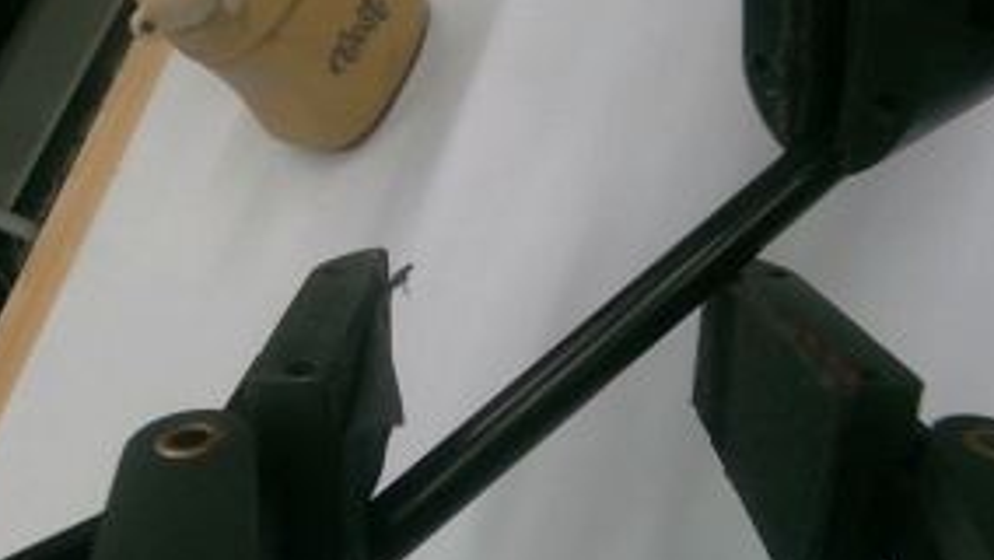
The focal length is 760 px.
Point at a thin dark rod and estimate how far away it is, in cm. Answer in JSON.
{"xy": [589, 358], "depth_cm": 7.9}
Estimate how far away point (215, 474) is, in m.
0.065
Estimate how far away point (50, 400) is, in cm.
35.7
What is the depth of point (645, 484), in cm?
19.4
